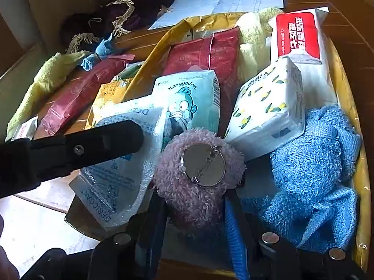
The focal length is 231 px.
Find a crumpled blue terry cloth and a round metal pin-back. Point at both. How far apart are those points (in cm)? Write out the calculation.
Crumpled blue terry cloth: pixel (312, 174), depth ≈ 11.2 cm
Round metal pin-back: pixel (199, 178), depth ≈ 10.9 cm
Difference across the image ≈ 6.3 cm
Depth difference = 11.2 − 10.9 = 0.3 cm
Total distance = √(difference across the image² + depth difference²) = √(6.3² + 0.3²) = 6.3 cm
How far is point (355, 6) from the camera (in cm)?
32.4
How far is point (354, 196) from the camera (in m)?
0.097
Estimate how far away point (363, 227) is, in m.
0.088
